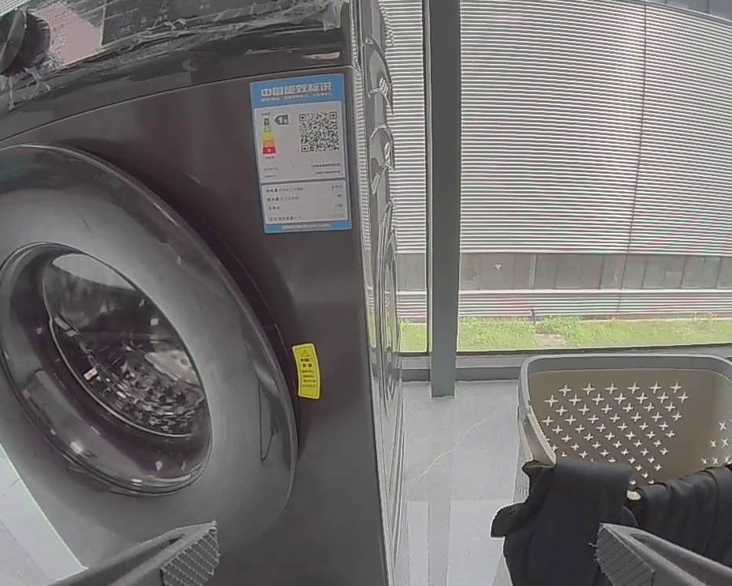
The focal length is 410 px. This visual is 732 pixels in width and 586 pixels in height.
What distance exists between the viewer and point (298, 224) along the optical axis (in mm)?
302

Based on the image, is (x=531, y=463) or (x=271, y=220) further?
(x=531, y=463)

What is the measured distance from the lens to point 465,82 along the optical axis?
3.131ft

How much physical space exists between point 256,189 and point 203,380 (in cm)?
17.1

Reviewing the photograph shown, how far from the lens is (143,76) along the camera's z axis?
0.269 m

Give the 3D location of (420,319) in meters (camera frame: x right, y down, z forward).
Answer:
(0.151, 0.074, 1.148)

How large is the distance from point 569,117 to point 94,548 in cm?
138.3

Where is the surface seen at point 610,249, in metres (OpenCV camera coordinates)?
(0.699, -0.135, 1.065)

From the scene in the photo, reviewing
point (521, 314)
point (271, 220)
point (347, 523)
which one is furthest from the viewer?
point (521, 314)

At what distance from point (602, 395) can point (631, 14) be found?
97.7 centimetres

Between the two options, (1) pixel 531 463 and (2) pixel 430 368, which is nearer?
(1) pixel 531 463

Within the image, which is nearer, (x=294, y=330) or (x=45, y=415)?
(x=294, y=330)

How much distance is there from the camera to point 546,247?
1.084 m

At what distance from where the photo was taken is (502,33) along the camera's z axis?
89.8cm

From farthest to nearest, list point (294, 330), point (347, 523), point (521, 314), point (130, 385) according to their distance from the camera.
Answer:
point (521, 314), point (130, 385), point (347, 523), point (294, 330)

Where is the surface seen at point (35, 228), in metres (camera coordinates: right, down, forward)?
(-0.293, -0.061, 0.309)

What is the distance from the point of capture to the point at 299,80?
0.868 ft

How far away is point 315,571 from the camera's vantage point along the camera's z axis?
0.465 meters

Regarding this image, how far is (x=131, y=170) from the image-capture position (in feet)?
0.985

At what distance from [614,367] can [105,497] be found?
748 mm

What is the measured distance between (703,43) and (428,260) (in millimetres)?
997

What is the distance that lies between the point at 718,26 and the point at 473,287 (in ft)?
3.464

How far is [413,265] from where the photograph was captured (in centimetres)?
109.4
